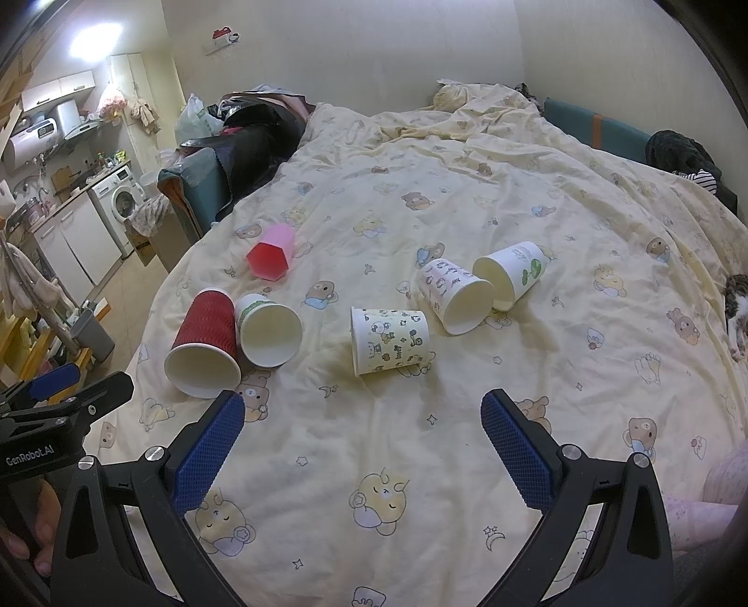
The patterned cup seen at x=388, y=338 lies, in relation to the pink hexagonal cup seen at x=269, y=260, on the right side of it in the image.
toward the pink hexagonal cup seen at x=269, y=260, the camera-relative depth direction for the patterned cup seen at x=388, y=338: farther
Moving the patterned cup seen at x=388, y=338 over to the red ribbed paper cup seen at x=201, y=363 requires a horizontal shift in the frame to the left.
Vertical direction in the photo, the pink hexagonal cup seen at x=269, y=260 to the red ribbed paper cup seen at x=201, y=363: down.
